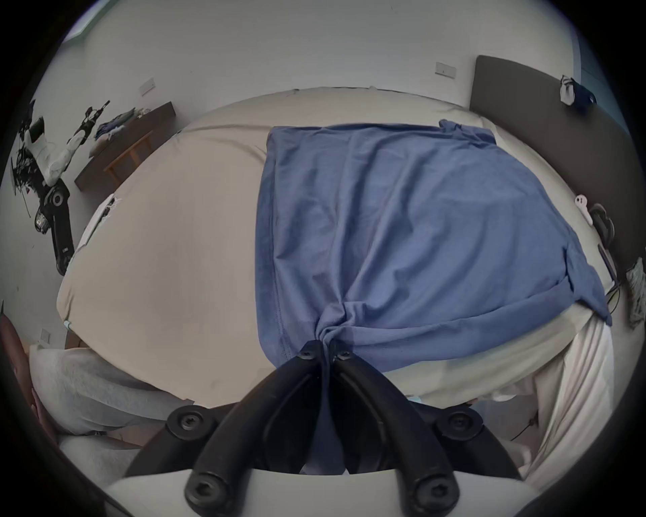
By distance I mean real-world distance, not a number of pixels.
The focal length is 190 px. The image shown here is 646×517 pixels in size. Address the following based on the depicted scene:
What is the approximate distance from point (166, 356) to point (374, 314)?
19.8cm

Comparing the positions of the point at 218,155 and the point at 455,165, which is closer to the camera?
the point at 455,165

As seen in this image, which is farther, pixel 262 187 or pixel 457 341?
pixel 262 187

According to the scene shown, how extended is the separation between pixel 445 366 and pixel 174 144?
1.02 meters

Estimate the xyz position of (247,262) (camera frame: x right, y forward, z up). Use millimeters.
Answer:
(-77, 184, -3)

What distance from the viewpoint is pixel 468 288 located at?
5.82 inches

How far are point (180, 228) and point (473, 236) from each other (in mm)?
386

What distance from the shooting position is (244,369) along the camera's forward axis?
0.415 feet

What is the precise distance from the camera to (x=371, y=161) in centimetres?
25.5

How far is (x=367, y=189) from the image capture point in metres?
0.22

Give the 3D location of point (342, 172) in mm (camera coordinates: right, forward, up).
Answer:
(26, 240, 117)

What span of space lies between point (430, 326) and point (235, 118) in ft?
2.96

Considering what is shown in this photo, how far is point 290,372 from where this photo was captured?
2.95 inches

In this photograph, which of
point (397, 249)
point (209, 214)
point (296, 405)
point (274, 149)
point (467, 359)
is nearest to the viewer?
point (296, 405)

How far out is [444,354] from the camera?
11.5 cm

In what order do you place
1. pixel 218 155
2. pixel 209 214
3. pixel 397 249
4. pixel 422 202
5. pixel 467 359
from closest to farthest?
pixel 467 359 < pixel 397 249 < pixel 422 202 < pixel 209 214 < pixel 218 155

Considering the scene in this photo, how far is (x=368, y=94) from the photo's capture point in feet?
2.44

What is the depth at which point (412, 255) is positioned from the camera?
16.4cm

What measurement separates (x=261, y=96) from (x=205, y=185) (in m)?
1.14

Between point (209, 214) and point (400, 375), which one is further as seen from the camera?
point (209, 214)

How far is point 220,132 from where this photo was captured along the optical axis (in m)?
0.48

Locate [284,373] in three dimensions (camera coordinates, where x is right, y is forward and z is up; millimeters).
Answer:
(-17, 74, -50)

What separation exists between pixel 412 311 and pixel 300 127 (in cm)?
41.1
